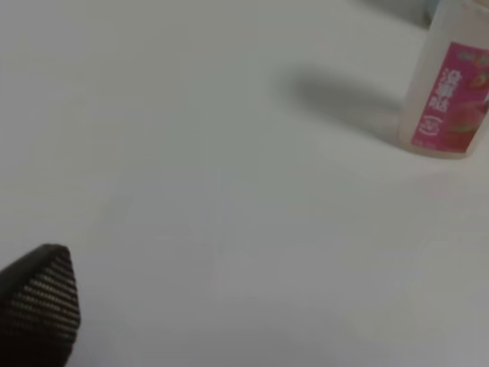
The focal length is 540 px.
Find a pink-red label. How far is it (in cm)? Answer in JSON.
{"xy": [471, 75], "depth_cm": 33.1}
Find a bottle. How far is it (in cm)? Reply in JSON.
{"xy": [482, 38], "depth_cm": 31.3}
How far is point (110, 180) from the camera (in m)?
0.369
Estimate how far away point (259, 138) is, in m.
0.400
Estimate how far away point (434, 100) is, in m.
0.357
